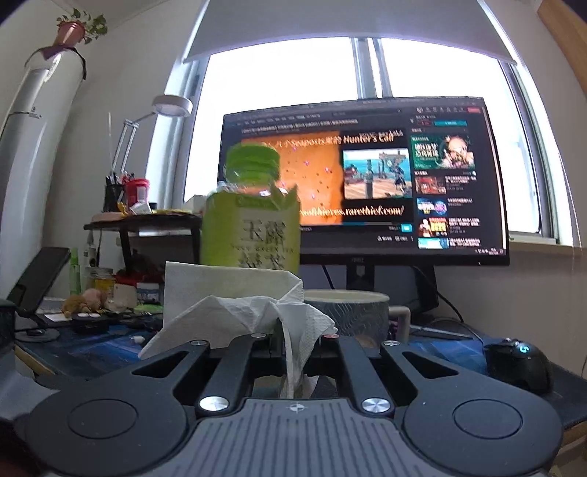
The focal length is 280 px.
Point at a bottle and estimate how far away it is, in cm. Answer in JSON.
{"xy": [251, 217], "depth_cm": 16.5}
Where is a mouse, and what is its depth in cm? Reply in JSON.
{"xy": [514, 361], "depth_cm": 19.4}
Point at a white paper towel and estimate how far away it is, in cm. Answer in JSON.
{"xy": [204, 315], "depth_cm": 11.2}
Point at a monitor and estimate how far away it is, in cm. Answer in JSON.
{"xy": [398, 181], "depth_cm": 46.5}
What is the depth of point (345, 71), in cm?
78.6
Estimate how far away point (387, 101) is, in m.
0.470
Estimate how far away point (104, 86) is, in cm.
86.5
